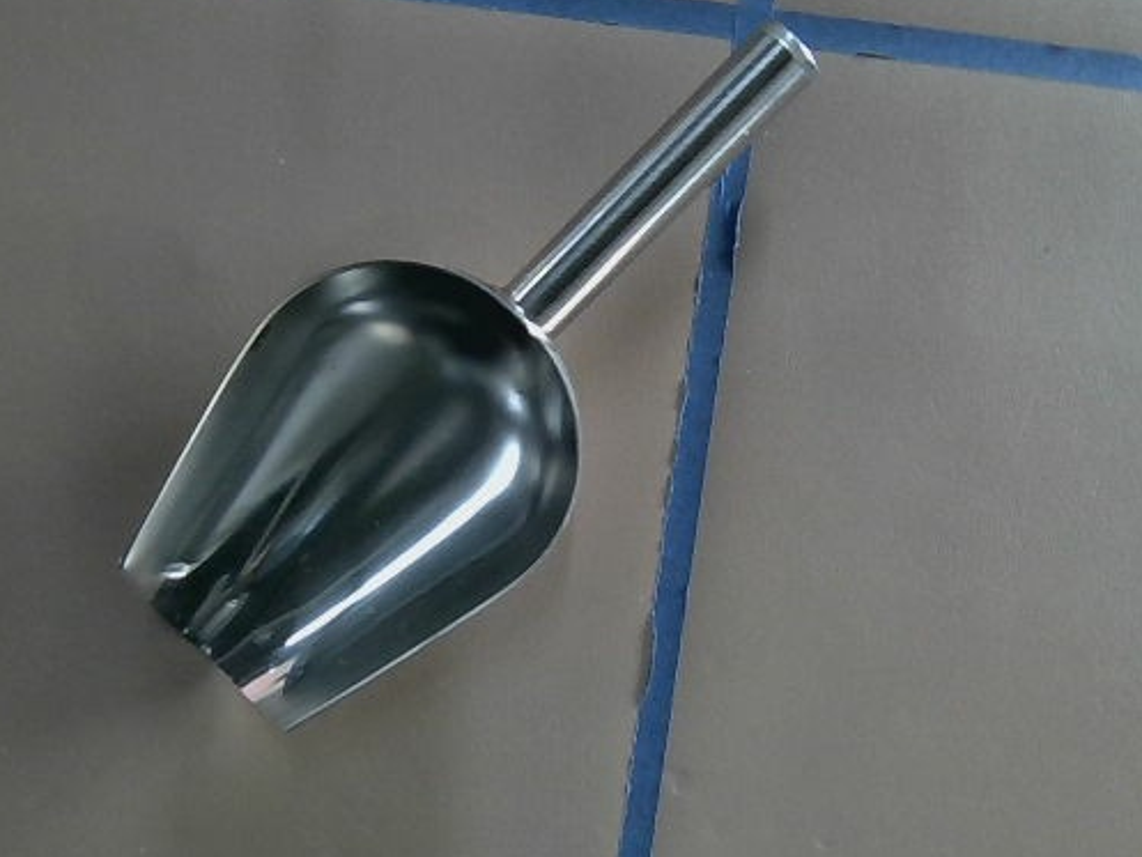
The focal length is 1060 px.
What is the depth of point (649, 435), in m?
0.322
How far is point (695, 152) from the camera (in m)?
0.265
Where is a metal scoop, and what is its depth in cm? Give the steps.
Pixel: (375, 469)
Edge pixels: (197, 644), (799, 42)
Apparent size = √((799 - 197)² + (644 - 42)²) = 851 px
Real size ≈ 23.8 cm
Distance from the camera = focal length · real size / apparent size = 1060 · 23.8 / 851 = 29.6 cm
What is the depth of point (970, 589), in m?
0.324
